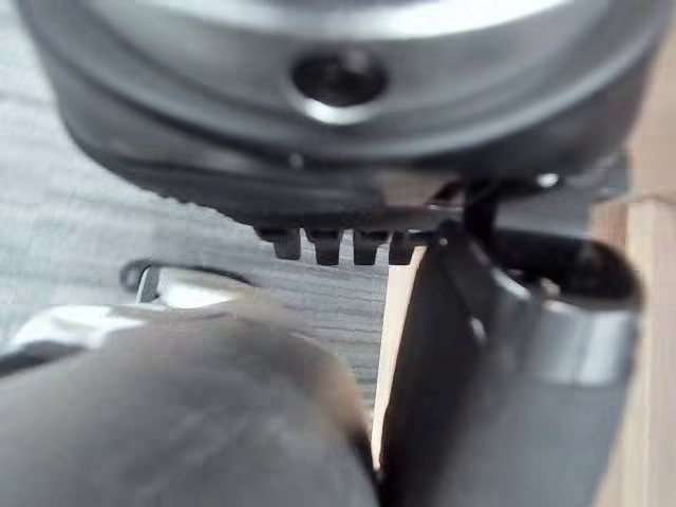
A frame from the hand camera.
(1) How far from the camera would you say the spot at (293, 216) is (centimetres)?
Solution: 7.8cm
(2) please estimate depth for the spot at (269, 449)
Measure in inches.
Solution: 2.6in
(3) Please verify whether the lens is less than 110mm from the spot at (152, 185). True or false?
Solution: True
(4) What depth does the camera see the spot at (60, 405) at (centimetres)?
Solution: 7.1cm
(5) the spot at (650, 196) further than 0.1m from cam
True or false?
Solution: True
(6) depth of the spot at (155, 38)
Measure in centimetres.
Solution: 4.1cm
